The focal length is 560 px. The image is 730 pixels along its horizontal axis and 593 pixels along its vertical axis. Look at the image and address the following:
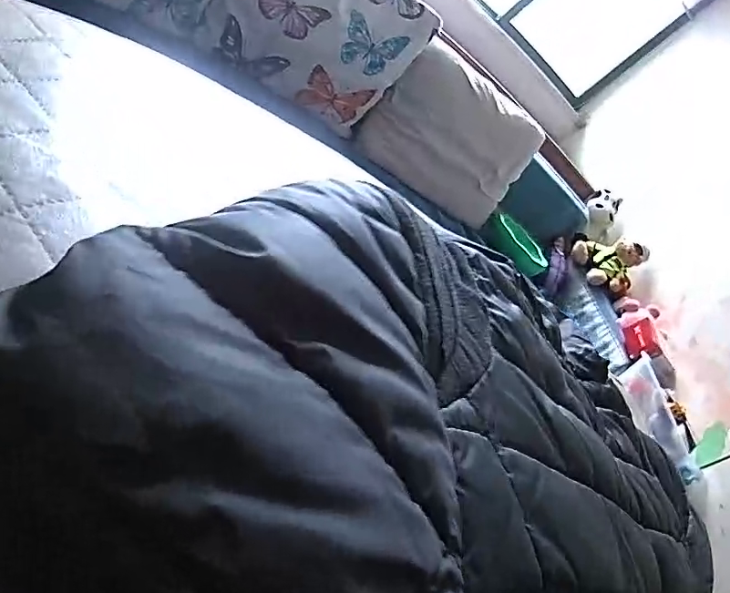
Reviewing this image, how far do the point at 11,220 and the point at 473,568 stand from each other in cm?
22.4

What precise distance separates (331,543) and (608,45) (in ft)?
10.702

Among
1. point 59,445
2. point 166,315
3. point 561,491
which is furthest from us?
point 561,491

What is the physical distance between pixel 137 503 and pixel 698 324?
2.363m

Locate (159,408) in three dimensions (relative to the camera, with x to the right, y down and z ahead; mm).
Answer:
(-30, 16, 77)

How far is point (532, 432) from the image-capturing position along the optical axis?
0.183m

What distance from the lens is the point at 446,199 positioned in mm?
1919

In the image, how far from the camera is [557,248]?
230.2 centimetres

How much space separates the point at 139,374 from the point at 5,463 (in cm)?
2.5

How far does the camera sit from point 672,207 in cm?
227.3

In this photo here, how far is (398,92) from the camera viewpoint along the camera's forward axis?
1713mm

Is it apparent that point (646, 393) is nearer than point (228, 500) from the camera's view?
No

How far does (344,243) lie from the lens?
0.477 ft

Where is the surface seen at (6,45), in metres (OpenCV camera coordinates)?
(-0.223, -0.193, 0.304)

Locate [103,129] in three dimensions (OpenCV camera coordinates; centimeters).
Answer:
(-14.8, -10.9, 30.5)

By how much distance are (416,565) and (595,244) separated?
2489 millimetres

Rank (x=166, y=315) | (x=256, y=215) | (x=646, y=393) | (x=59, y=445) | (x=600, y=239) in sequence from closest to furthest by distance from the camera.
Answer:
(x=59, y=445) → (x=166, y=315) → (x=256, y=215) → (x=646, y=393) → (x=600, y=239)

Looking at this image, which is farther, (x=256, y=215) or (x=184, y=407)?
(x=256, y=215)

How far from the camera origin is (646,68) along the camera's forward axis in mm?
2636

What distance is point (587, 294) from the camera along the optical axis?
2.214 metres

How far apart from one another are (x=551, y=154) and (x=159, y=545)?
8.600ft

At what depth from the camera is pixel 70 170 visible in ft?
0.853
